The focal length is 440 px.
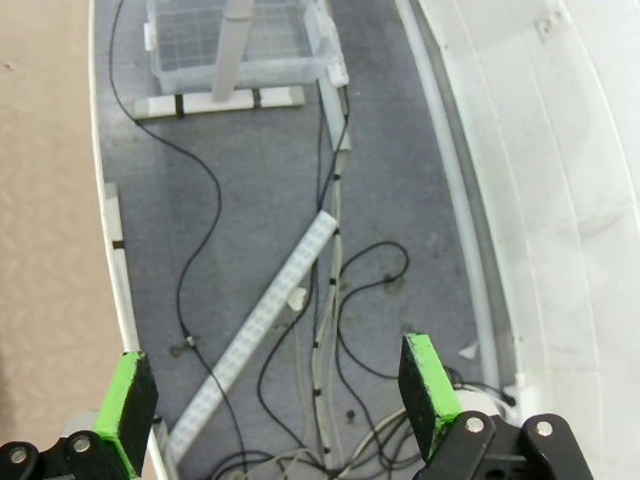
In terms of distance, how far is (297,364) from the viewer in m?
1.185

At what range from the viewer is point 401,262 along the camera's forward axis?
1.320 metres

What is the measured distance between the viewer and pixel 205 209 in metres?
1.189

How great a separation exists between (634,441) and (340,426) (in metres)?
0.827

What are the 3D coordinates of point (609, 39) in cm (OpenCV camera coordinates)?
(66.7, -45.5, 78.1)

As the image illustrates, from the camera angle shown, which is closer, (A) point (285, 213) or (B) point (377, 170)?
(A) point (285, 213)

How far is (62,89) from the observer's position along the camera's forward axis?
0.936 ft

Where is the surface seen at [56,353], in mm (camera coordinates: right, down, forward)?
(-180, 78, 258)

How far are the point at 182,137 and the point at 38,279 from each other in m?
1.010

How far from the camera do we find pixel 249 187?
1231 millimetres

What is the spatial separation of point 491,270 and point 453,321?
8.01 inches

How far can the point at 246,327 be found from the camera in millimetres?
1166

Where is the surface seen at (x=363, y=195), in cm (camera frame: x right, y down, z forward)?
(13.0, -13.3, 132.1)

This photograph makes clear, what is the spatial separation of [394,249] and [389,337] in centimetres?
26.5

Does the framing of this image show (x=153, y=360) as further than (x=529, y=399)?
No

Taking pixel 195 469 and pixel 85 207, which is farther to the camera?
pixel 195 469

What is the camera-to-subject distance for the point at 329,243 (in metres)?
1.265

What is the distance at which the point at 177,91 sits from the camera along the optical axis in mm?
1146

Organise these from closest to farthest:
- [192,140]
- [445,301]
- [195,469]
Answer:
1. [195,469]
2. [192,140]
3. [445,301]

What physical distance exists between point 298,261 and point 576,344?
2.671 feet

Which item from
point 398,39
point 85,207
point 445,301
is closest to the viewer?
point 85,207

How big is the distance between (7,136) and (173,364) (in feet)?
3.094

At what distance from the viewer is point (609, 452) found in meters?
0.914
